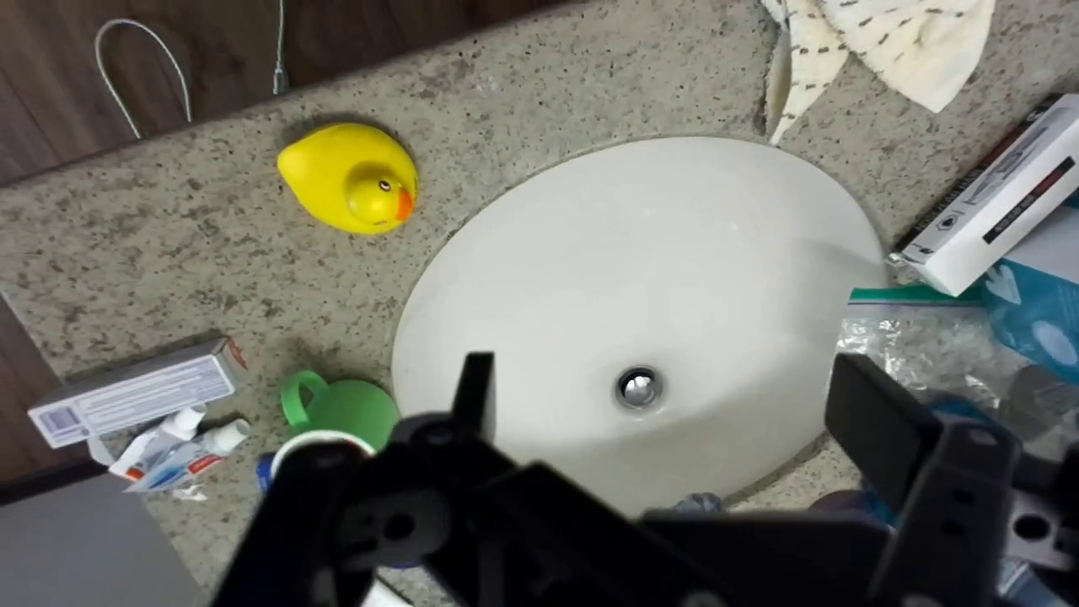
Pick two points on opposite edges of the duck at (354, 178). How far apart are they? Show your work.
Actual span ≈ 7.8 cm
Opposite edges: (306, 210), (402, 147)
Span in the image = √((402 − 306)² + (210 − 147)²) = 115 px
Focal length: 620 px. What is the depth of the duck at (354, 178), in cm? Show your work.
Distance = focal length × actual span ÷ span in the image = 620 × 7.8 ÷ 115 = 42.1 cm
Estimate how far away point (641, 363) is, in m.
0.563
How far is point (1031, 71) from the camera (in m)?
0.462
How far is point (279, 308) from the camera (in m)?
0.466
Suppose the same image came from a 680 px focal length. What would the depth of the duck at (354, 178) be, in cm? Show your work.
Distance = focal length × actual span ÷ span in the image = 680 × 7.8 ÷ 115 = 46.1 cm
